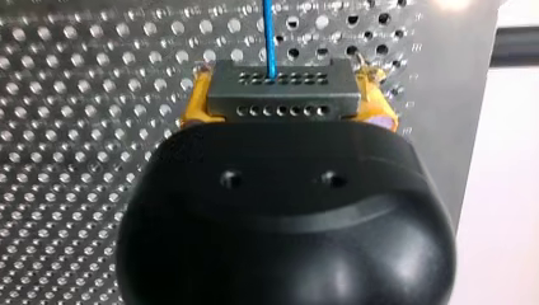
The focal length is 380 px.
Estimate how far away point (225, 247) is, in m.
0.068
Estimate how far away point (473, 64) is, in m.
0.261
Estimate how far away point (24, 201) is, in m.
0.348
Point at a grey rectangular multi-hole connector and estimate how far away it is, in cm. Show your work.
Position in the image: (312, 93)
Edges: (208, 91), (357, 89)
Size in the image = sqrt((357 - 208)^2 + (91 - 89)^2) = 149 px
Real size: about 4.7 cm
Distance = focal length * real size / size in the image = 380 * 4.7 / 149 = 12.0 cm
